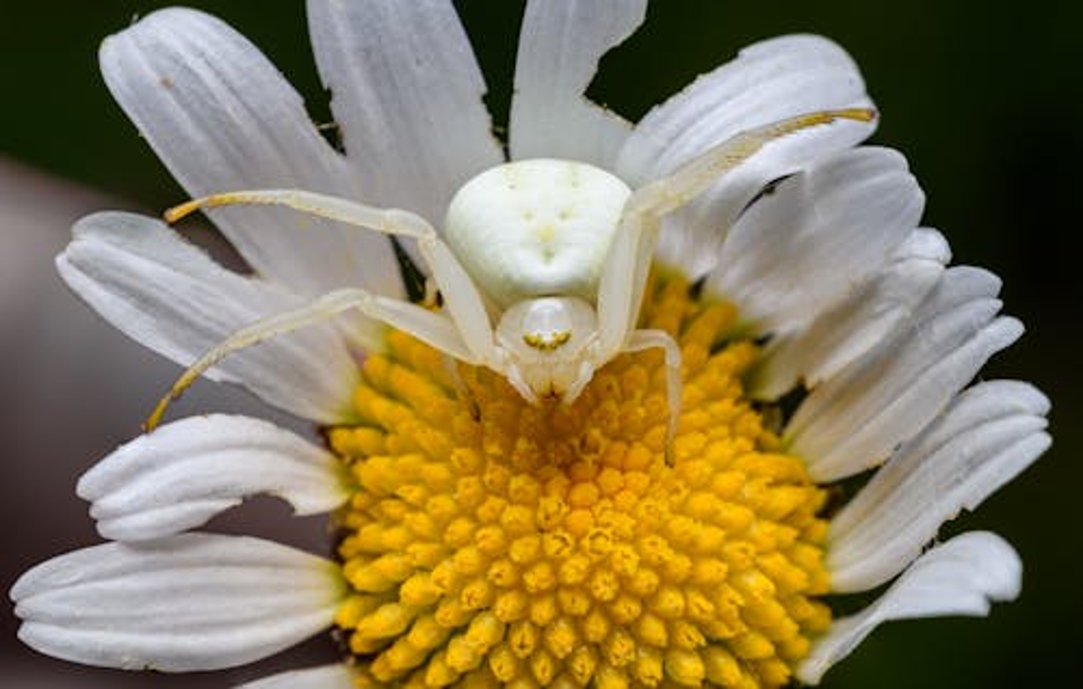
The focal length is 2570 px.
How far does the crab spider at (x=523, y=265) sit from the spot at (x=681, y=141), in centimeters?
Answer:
approx 0.7 centimeters
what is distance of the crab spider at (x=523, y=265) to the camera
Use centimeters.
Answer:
It's 7.4 centimeters away.
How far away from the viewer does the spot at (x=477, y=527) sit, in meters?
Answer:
It's 0.075 meters away.
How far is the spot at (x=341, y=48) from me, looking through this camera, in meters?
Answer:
About 0.076 meters from the camera.
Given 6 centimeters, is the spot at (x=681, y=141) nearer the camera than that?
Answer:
No
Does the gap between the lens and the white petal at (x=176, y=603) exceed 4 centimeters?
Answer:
Yes
